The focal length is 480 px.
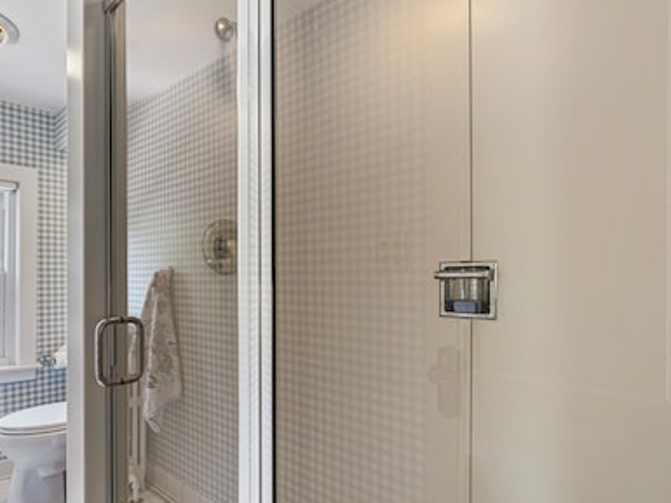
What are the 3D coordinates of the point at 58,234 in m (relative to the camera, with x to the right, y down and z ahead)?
(-1.77, -0.11, 2.82)

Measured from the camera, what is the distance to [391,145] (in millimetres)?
1419

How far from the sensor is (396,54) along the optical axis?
4.60 ft

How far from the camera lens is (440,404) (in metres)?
1.38

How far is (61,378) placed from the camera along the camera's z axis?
2794 mm

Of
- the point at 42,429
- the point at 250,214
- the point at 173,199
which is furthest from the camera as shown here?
the point at 42,429

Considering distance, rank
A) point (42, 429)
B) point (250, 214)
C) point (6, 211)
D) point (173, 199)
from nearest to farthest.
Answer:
point (250, 214) → point (173, 199) → point (42, 429) → point (6, 211)

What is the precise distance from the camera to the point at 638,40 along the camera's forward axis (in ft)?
3.79

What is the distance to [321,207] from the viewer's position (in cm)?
134

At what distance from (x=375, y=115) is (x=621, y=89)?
56cm

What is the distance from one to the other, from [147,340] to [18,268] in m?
1.97

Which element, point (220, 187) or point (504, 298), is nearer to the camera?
point (220, 187)

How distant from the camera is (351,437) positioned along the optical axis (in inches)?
57.1

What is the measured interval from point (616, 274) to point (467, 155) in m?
0.45

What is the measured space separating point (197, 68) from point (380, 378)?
0.98m

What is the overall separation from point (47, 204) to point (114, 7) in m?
1.90

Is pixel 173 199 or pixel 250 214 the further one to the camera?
pixel 173 199

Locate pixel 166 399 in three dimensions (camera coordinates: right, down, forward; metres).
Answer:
(-0.45, 0.39, 1.19)

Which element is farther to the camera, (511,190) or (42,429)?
(42,429)

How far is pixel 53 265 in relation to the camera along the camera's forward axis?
2.79m

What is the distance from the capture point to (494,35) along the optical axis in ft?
4.43

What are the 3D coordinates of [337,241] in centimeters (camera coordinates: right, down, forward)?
(-1, -3, 138)

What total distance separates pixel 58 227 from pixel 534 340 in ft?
9.00
